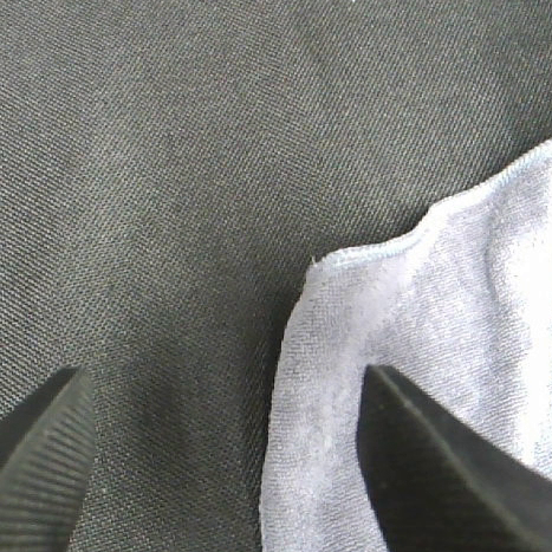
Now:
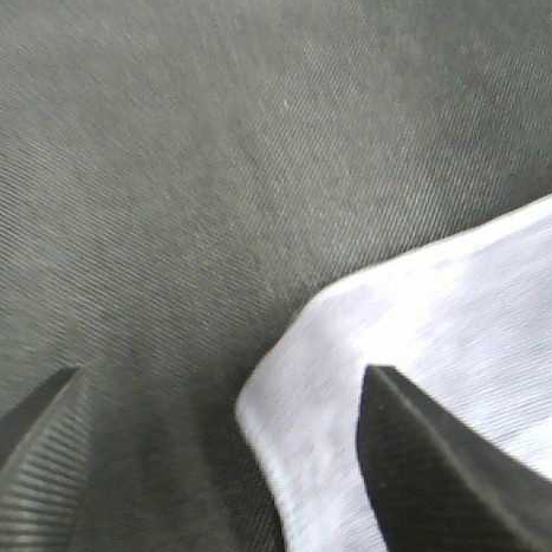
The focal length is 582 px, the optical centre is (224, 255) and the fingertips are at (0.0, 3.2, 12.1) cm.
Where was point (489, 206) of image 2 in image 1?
out of view
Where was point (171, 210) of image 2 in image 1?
[237, 108]
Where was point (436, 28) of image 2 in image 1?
out of view
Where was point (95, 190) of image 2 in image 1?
[163, 87]
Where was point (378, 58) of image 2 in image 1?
out of view
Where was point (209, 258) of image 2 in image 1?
[274, 156]
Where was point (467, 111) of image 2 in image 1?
[542, 8]
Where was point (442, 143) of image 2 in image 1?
[513, 42]
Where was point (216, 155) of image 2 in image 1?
[282, 52]
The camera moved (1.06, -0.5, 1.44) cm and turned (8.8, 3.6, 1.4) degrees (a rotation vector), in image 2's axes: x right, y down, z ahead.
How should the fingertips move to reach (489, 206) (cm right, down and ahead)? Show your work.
In image 1: out of view, so can't triangulate
Estimated depth ~ 24.9 cm
Right of the camera = (x - centre x) * depth / focal length = (489 - 224) * 24.9 / 582 = 11.3 cm
Down from the camera = (y - centre y) * depth / focal length = (206 - 255) * 24.9 / 582 = -2.1 cm
Offset = (right, down, depth) - fingertips = (11.3, -2.1, 24.9) - (0.0, 3.2, 12.1) = (11.3, -5.3, 12.8) cm
If I closed now, would that point be between the fingertips? no
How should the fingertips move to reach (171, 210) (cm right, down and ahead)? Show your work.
In image 1: (237, 108)
Lens distortion: small
Corrected for the turn = (237, 108) rotated by (-8.8, -3.6, -1.4) degrees = (198, 200)
Shift in x = 198 - 171 = 27 px
Pixels from centre = 198 - 224 = -26 px
Depth = (focal length * move right - pixels from centre * move ahead) / shift = (582 * 1.06 - (-26) * 1.44) / 27 = (616.92 - (-37.44)) / 27 = 654.36 / 27 = 24.2 cm
Right of the camera = (x - centre x) * depth / focal length = (171 - 224) * 24.2 / 582 = -2.2 cm
Down from the camera = (y - centre y) * depth / focal length = (210 - 255) * 24.2 / 582 = -1.9 cm
Offset = (right, down, depth) - fingertips = (-2.2, -1.9, 24.2) - (0.0, 3.2, 12.1) = (-2.2, -5.1, 12.1) cm
If I closed now, would that point be between the fingertips? no
